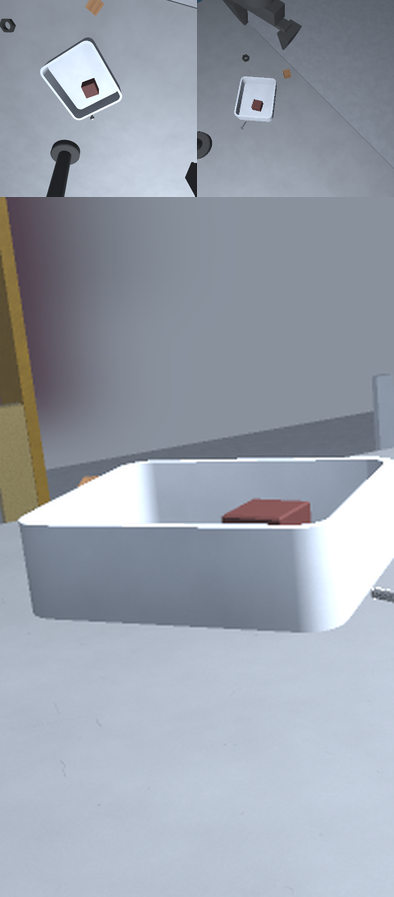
camera range to the tray at <79, 72>: 0.396 metres
distance between the bolt at <92, 117> and the tray at <79, 72>: 0.131 metres
point <182, 135> observed depth: 0.488 metres
viewer distance to the bolt at <92, 117>: 0.450 metres
closest between the block at <90, 88> and point <47, 174>: the block at <90, 88>
